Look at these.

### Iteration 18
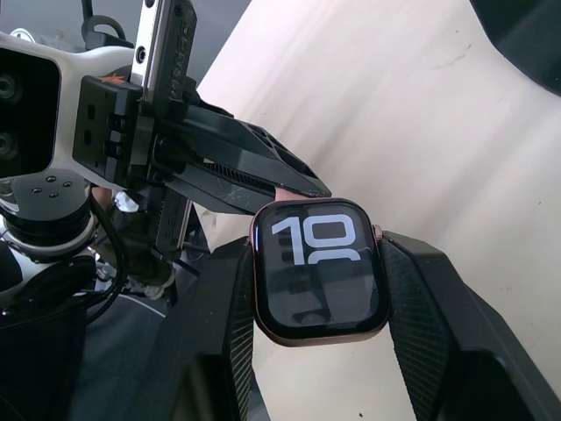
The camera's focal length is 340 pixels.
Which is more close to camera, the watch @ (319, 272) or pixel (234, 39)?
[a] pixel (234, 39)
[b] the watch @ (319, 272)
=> b
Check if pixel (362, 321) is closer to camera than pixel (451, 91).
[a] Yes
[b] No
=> a
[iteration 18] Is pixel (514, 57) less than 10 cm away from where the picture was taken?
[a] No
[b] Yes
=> a
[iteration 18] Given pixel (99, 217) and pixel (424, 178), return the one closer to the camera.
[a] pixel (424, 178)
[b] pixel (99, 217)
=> a

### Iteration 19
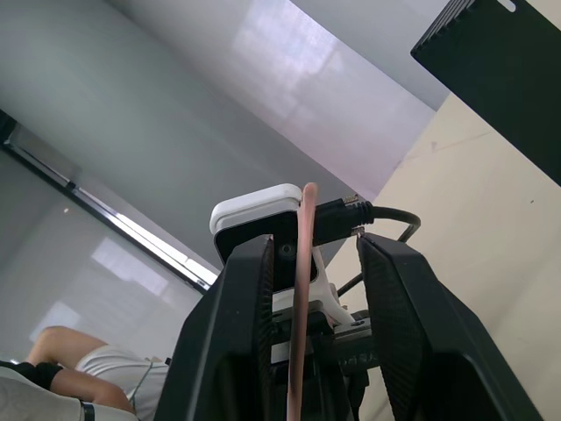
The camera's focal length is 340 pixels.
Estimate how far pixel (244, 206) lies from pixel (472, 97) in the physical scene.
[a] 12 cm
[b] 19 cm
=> a

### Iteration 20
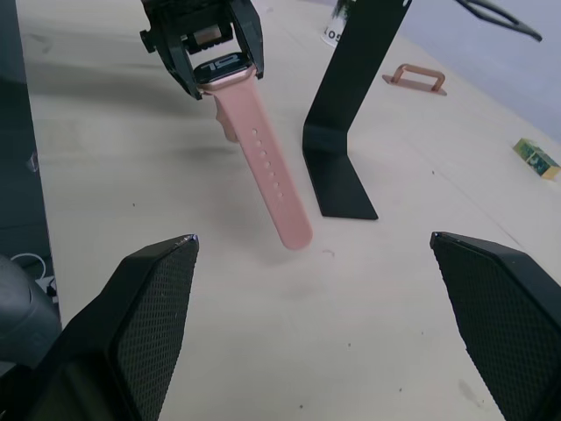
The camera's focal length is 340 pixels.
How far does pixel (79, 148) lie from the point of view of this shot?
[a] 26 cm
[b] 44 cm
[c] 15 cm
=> a
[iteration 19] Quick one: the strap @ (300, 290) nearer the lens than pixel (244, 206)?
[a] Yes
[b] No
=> a
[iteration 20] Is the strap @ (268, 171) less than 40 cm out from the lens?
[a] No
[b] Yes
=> b
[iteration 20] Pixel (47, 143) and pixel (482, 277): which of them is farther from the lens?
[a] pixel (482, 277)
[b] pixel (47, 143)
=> b
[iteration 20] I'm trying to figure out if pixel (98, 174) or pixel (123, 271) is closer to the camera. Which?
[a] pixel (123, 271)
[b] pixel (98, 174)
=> a
